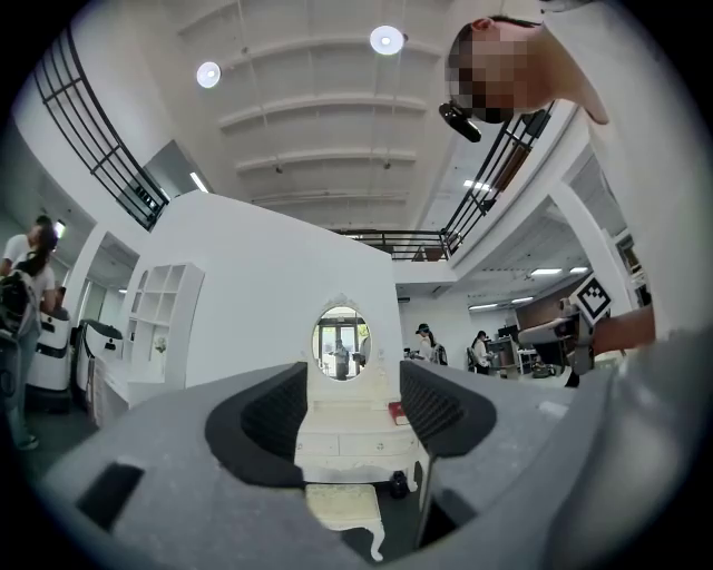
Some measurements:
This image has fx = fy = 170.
Q: Please identify which of point 479,212 and point 231,372 is nearest the camera.
A: Point 231,372
Q: Please identify which of point 456,154 and point 412,212 is nearest the camera.
A: Point 456,154
Q: Please identify which of point 496,285 and point 256,290 is nearest the camera.
A: Point 256,290
Q: I want to know how far point 231,372 is from point 456,154. Use meters.
A: 6.52 m
